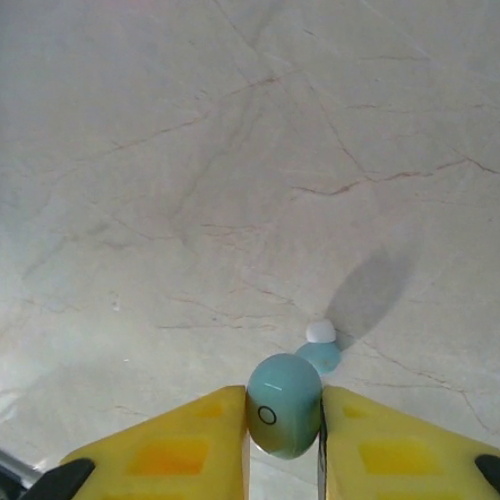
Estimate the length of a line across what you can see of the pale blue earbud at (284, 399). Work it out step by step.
Physical size ~ 2.0 cm
Opposite edges: (284, 353), (284, 458)
Apparent size = 458 - 353 = 105 px
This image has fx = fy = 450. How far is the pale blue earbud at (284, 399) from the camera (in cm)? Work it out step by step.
Depth = focal length * physical size / apparent size = 450 * 2.0 / 105 = 8.6 cm
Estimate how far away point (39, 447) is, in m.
0.349
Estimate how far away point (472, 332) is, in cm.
16.1
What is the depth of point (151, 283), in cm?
24.2
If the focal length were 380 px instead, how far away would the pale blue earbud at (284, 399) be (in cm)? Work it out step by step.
Depth = focal length * physical size / apparent size = 380 * 2.0 / 105 = 7.2 cm
